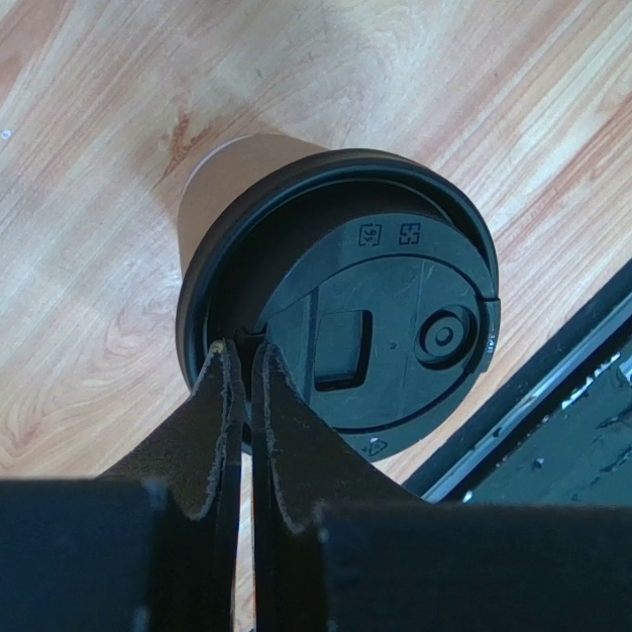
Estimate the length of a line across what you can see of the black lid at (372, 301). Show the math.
Physical size ≈ 8.1 cm
Opposite edges: (207, 232), (492, 352)
Apparent size = √((492 − 207)² + (352 − 232)²) = 309 px
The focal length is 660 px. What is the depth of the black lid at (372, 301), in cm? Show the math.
Distance from the camera = focal length × physical size / apparent size = 660 × 8.1 / 309 = 17.3 cm
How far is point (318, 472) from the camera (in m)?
0.077
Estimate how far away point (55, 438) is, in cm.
27.5
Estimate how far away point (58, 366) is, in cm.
26.2
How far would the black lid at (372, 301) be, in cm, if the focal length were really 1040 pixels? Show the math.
Distance from the camera = focal length × physical size / apparent size = 1040 × 8.1 / 309 = 27.3 cm
